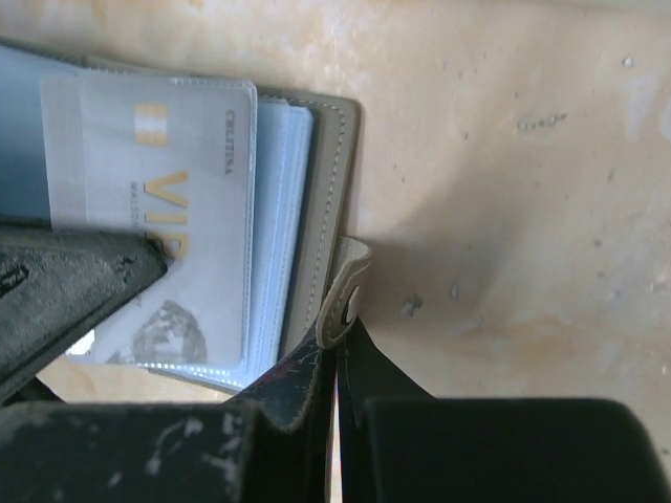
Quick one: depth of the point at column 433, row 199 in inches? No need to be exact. Roughly 5in.
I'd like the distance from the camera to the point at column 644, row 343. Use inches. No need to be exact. Roughly 5in.
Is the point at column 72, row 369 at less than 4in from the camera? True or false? False.
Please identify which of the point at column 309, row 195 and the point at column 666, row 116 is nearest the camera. The point at column 666, row 116.
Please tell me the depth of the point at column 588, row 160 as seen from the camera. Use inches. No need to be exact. Roughly 4in.
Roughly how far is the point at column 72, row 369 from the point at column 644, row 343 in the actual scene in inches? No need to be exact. Roughly 10in.
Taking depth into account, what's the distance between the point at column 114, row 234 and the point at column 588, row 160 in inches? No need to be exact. Roughly 5in.
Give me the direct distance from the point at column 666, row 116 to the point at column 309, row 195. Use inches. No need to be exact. Roughly 4in.
